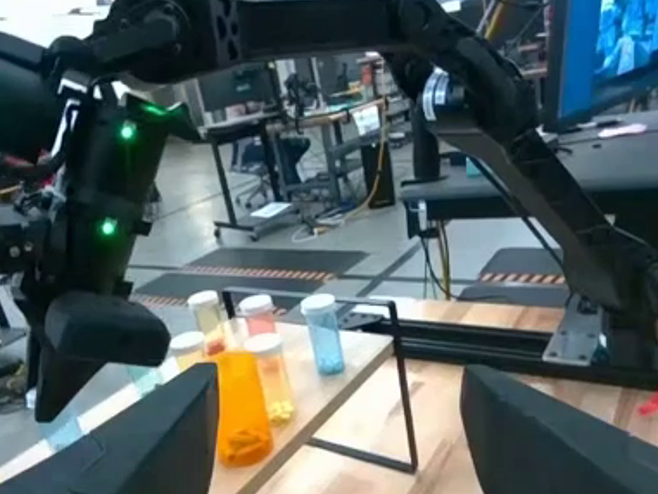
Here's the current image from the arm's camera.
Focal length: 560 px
Prompt: If the image is revealed gradually from the bottom up, which of the small blue bottle at pixel (318, 304) or the orange bottle at pixel (242, 411) appears last?
Response: the small blue bottle

Prompt: If a left-to-right scan line sweeps across the photo, does it pass the gripper before or after the orange bottle at pixel (242, 411)?
Response: after

